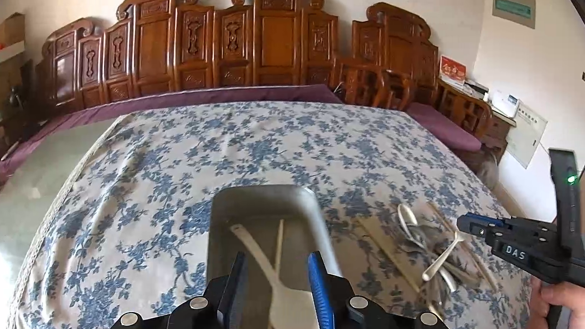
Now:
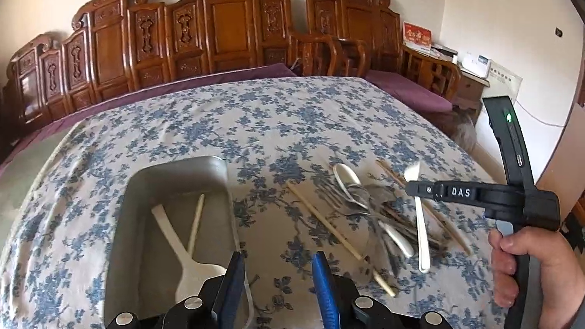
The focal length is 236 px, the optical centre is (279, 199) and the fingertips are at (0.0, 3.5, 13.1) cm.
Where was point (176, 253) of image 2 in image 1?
[268, 277]
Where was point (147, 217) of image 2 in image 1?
[224, 235]
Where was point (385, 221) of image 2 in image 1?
[436, 259]
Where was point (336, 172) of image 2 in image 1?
[399, 212]
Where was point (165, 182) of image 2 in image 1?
[248, 204]
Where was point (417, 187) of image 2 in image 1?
[469, 226]
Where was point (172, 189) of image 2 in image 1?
[253, 210]
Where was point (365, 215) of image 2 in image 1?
[421, 253]
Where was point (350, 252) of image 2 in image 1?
[411, 285]
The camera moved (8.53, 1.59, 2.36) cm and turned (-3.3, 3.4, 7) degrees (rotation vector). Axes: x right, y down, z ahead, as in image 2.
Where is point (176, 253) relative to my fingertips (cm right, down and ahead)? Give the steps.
Match in image 1: (268, 277)
Lens distortion: too large to triangulate
Depth ≈ 21.5 cm
Right of the camera ≈ -10.2 cm
Down from the camera ≈ 5.3 cm
Offset = (right, down, depth) − fingertips = (-10.2, 5.3, 21.5) − (0.0, 3.5, 13.1) = (-10.2, 1.8, 8.4) cm
Would closing now pinch that exact spot? no
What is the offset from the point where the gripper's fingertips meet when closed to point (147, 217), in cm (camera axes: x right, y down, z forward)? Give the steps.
Match in image 1: (224, 235)
Lens distortion: too large to triangulate
Depth ≈ 26.7 cm
Right of the camera ≈ -16.8 cm
Down from the camera ≈ 2.2 cm
Offset = (right, down, depth) − fingertips = (-16.8, 2.2, 26.7) − (0.0, 3.5, 13.1) = (-16.8, -1.3, 13.6) cm
Would closing now pinch that exact spot? no
